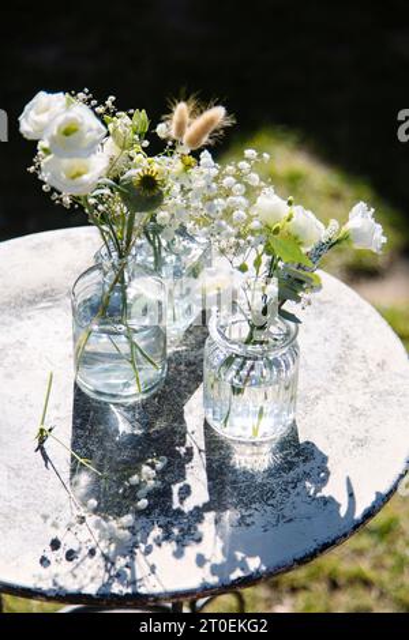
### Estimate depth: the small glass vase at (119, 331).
Looks like 1283 mm.

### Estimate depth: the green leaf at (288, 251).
Looks like 1159 mm.

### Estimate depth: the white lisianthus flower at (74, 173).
Looks like 1115 mm.

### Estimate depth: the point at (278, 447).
Looks like 1278 mm.

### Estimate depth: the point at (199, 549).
Looks like 1183 mm.

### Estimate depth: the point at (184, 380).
Looks like 1356 mm.

